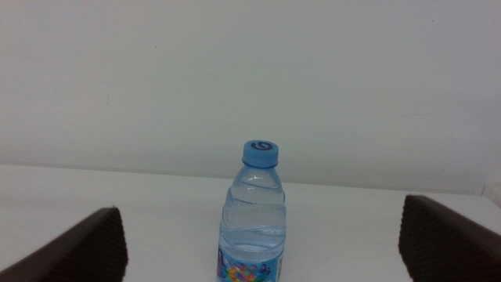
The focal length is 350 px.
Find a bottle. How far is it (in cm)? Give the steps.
Position in the image: (253, 218)
Edge pixels: (223, 210), (285, 213)
Span in the image = √((285 − 223)² + (213 − 210)²) = 62 px
Physical span ≈ 6.3 cm
Distance from the camera = focal length × physical span ÷ span in the image = 350 × 6.3 ÷ 62 = 35.6 cm
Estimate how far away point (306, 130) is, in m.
0.643
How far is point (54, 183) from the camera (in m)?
0.556
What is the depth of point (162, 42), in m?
0.585
